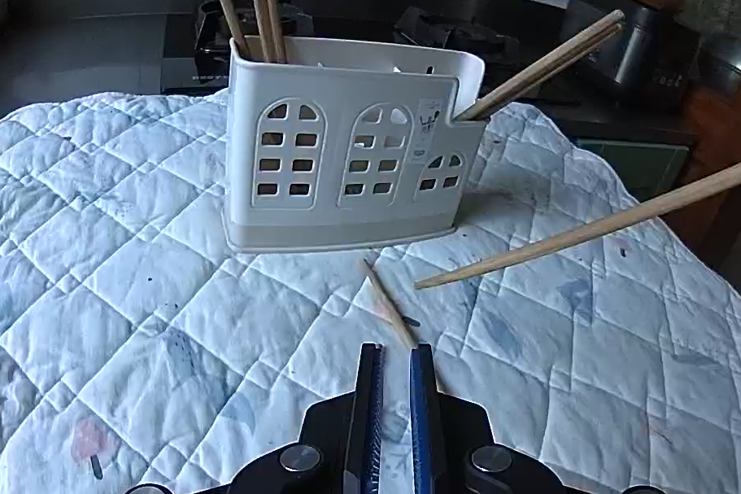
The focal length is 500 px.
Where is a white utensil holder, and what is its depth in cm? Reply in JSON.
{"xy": [350, 152], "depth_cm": 33.4}
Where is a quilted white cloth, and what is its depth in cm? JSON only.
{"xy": [97, 351], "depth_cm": 25.6}
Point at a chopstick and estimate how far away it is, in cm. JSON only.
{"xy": [566, 53], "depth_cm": 31.4}
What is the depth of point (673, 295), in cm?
42.9
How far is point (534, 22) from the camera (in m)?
1.270
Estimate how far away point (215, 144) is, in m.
0.469
